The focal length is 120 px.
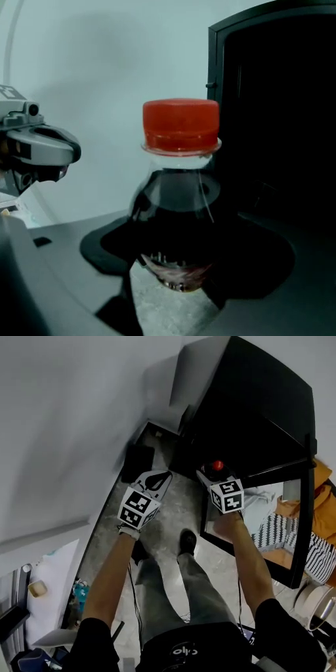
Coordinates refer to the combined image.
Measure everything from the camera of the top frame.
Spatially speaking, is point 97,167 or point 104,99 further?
point 97,167

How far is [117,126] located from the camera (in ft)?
1.464

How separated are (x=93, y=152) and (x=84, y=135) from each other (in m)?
0.077

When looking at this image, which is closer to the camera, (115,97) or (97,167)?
(115,97)

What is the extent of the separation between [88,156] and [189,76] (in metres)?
0.556

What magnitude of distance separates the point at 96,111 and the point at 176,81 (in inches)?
13.85

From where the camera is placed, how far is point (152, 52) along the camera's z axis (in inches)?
14.00

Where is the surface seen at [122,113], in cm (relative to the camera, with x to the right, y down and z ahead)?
(-18.3, -20.7, 43.3)

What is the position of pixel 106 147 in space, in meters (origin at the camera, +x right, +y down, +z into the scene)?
(-0.251, -0.081, 0.465)

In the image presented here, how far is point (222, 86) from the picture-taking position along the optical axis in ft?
0.466

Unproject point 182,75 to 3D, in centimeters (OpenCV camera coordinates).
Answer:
(5.3, -40.6, 43.6)

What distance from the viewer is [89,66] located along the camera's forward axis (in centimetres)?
31.1

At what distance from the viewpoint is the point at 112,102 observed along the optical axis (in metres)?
0.401

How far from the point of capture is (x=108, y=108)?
1.331ft

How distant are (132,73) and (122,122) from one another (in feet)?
0.641

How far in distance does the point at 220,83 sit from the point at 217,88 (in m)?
0.011

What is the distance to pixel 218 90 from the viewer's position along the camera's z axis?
149 millimetres

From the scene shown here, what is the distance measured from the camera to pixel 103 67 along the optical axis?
13.05 inches

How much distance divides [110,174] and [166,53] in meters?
0.573

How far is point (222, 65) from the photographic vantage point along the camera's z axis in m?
0.126
